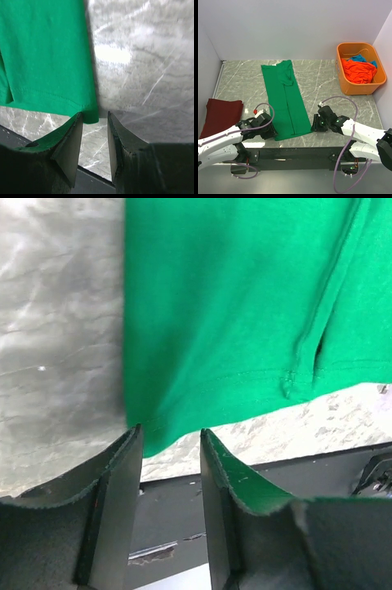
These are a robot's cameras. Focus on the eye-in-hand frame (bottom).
> Which object lies further away from the lens, the spot at x=272, y=372 or the green shirt near x=251, y=296?
spot at x=272, y=372
> What's the distance to the spot at x=11, y=374 from the camera position? In millimeters, please. Just the number.
128
> Is the spot at x=263, y=273 more than 200mm from where the picture was taken?
no
> Camera-to-spot at x=273, y=500 range? In millimeters, please. Just the number.
69
> At what distance from the camera does the spot at x=355, y=439 appear? In millimeters, please. Just the number.
337
> the depth at the spot at x=63, y=433? In millimeters, please. Just the number.
157
> is the spot at x=7, y=282 further away than 200mm from cam
no
> Taking depth into account, what's the distance between the spot at x=11, y=374 and the green shirt near x=251, y=296? In millimeters, please. Just the number.
119
